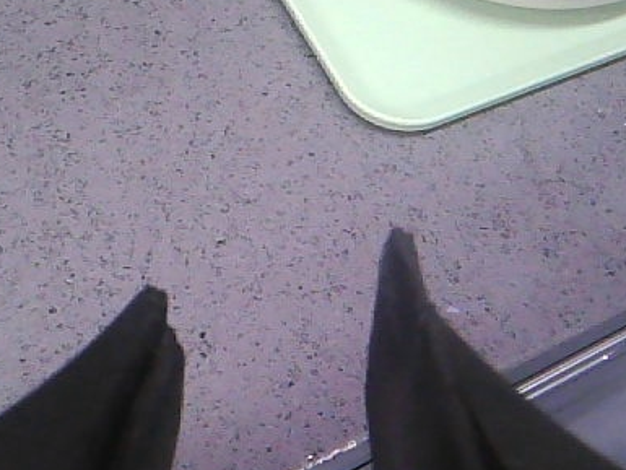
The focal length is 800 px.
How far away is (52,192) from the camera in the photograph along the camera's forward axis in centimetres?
34.5

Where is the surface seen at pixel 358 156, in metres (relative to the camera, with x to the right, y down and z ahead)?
(0.021, -0.036, 0.370)

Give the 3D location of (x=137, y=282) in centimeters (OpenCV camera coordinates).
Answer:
(-7.3, 1.9, 33.1)

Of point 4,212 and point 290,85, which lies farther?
point 290,85

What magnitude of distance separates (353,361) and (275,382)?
0.032m

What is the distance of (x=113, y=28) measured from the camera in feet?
1.280

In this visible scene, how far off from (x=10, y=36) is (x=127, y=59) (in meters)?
0.058

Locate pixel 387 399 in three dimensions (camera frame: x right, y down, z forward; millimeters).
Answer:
(11, 24, 123)

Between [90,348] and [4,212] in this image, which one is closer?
[90,348]

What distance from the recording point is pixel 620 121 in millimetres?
396

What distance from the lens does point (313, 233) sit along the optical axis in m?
0.350

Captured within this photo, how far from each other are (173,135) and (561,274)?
0.184m

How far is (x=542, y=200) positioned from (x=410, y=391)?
0.278 m

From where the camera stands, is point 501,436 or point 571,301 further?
point 571,301

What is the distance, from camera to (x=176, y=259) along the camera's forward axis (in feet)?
1.106

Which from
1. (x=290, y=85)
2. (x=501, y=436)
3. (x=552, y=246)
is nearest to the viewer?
(x=501, y=436)

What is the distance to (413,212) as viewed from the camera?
0.360m

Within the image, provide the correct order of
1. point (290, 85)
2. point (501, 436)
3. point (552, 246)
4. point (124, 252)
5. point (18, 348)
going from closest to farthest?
point (501, 436) → point (18, 348) → point (124, 252) → point (552, 246) → point (290, 85)

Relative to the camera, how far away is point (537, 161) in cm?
37.9

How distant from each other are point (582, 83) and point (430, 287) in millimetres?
144

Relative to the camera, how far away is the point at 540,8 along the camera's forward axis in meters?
0.421

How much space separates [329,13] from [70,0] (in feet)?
0.433

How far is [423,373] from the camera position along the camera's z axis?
10.5 centimetres
